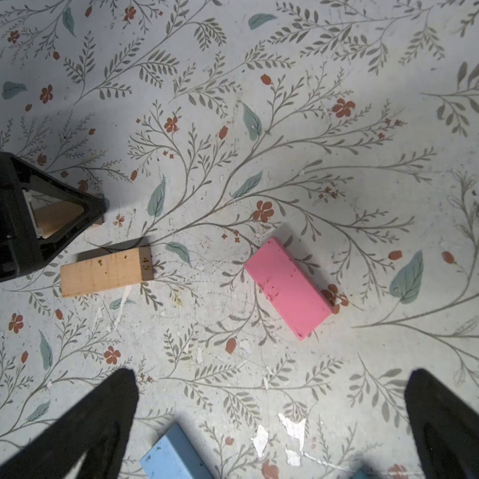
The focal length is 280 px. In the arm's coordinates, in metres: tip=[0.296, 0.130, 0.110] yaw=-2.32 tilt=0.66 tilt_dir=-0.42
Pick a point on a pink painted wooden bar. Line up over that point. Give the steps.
Pink painted wooden bar: pixel (288, 288)
Where the gripper would land: (301, 330)
Gap right in the picture ≈ -0.008 m
Gap up in the picture ≈ 0.025 m
Picture right, in the arm's axes = (cos(yaw), sin(yaw)) = (cos(-2.32), sin(-2.32)) = (-0.681, -0.732)
Picture up, in the arm's axes = (-sin(yaw), cos(yaw)) = (0.732, -0.681)
Move = gap right · picture right + gap up · picture up = -0.008 · (-0.681, -0.732) + 0.025 · (0.732, -0.681) = (0.024, -0.011) m
Target = tip + move = (0.296, 0.130) + (0.024, -0.011) = (0.320, 0.119) m
Distance to move = √(0.024² + (-0.011)²) = 0.026 m
Lined up to begin with (within 0.02 m)? 0.026 ≥ 0.02, so no
